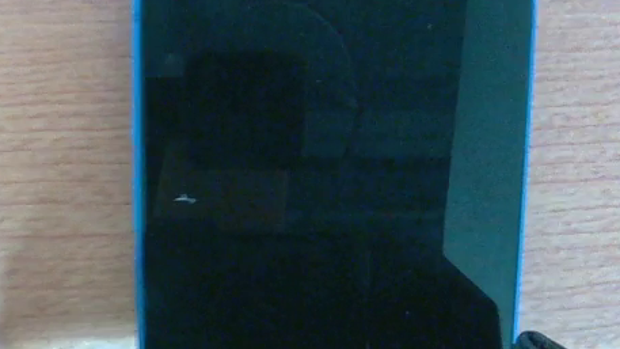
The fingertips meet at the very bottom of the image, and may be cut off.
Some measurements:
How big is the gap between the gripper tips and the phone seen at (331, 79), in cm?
That's about 5 centimeters.
